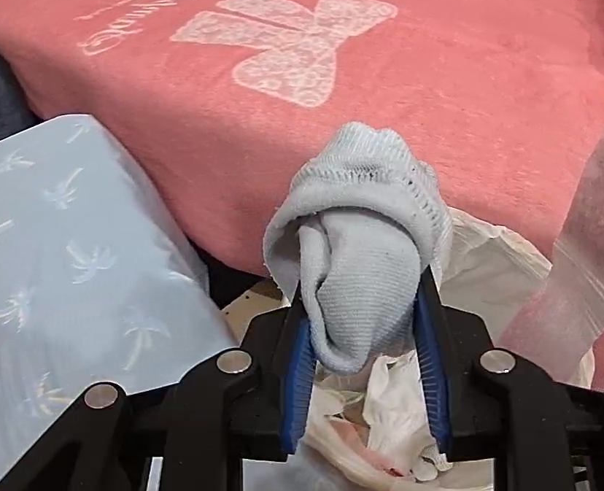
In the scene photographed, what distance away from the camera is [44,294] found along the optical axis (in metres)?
0.33

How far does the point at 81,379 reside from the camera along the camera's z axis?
291 millimetres

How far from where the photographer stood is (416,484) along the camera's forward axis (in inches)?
9.80

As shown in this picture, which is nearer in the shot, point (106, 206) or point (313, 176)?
point (313, 176)

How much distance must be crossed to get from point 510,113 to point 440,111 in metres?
0.08

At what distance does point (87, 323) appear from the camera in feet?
1.04

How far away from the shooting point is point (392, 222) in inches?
4.35

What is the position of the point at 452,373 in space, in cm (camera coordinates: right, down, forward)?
(2.7, 2.5, 7.9)

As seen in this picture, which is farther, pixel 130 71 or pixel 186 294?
pixel 130 71

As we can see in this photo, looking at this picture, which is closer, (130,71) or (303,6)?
(130,71)

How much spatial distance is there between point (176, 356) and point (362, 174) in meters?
0.24

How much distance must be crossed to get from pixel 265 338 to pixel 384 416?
0.39 meters

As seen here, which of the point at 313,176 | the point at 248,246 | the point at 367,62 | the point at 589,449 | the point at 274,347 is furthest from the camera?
the point at 248,246

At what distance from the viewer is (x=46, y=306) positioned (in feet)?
1.05

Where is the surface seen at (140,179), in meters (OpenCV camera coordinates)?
(-0.173, -0.064, 0.453)

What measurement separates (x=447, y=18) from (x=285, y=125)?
320 mm

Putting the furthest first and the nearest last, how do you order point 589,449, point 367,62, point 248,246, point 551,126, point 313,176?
point 248,246
point 367,62
point 551,126
point 313,176
point 589,449

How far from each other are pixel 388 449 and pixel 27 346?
34.1cm

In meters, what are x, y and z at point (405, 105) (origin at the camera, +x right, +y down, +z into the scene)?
(0.103, -0.140, 0.425)

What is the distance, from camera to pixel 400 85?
1.452 ft

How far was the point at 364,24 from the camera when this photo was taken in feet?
1.67

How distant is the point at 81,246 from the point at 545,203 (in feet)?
1.34

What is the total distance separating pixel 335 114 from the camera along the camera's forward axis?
0.41 meters
